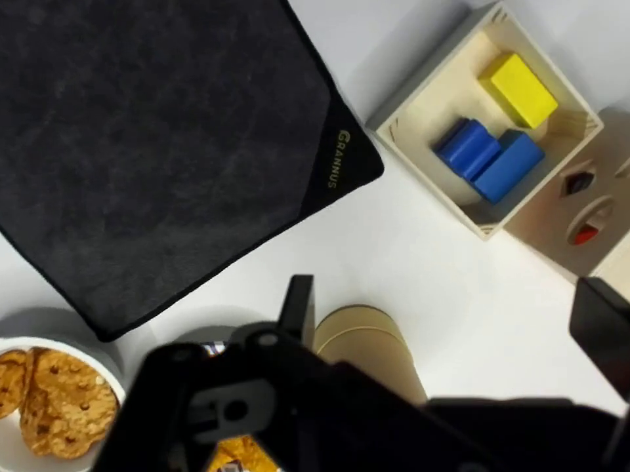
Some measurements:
- Can you measure pixel <76, 426> to the wooden tray at <451, 98>?
- 44.6 cm
- Which is nearer to the camera, would you say: pixel <582, 244> or the wooden tray at <451, 98>?
- pixel <582, 244>
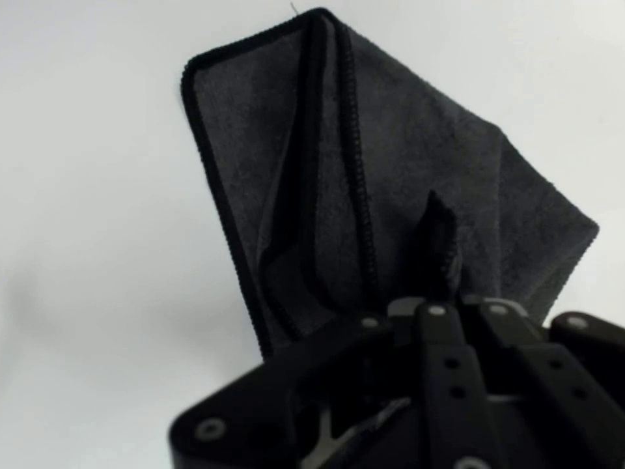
- Can you measure pixel <534, 351> to the dark towel at <409, 163>?
- 10.3 cm
- Which is nearer to the camera, would you say: pixel <161, 279> or the dark towel at <409, 163>?
- the dark towel at <409, 163>
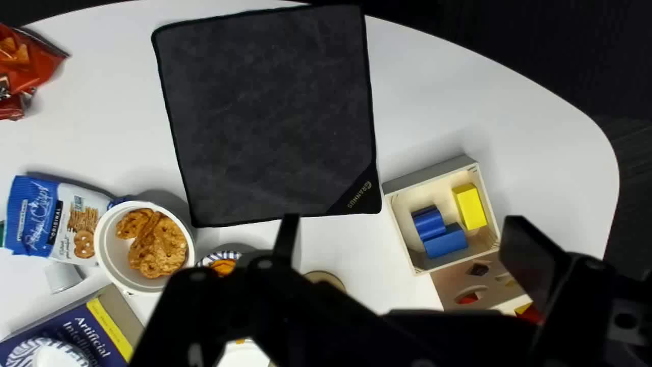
- Can you measure pixel <250, 349> to the whole towel at <265, 112>?
- 42.2 cm
- Which is nearer to the camera, would you say: pixel <250, 349> or the whole towel at <265, 112>?
- the whole towel at <265, 112>
